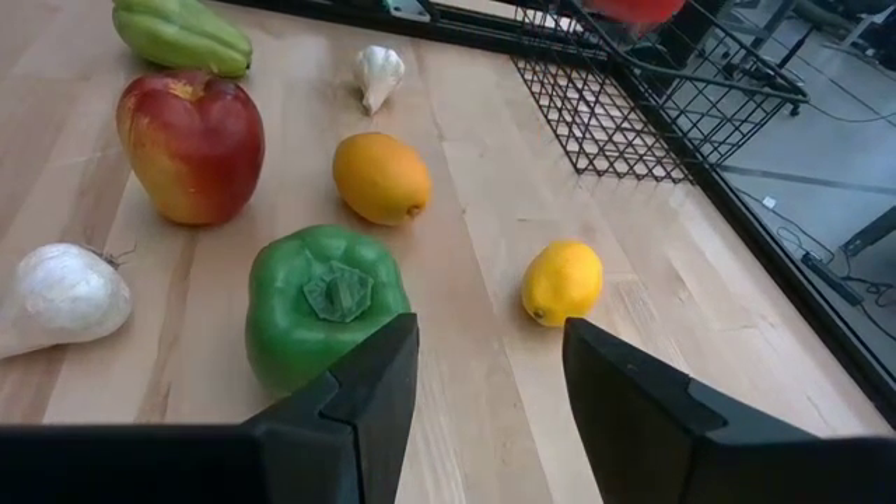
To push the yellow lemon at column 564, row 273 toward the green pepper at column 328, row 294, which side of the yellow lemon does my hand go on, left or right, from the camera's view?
right

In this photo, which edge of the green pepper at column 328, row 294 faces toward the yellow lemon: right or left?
right

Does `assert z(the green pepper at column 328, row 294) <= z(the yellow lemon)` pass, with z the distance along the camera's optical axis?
yes

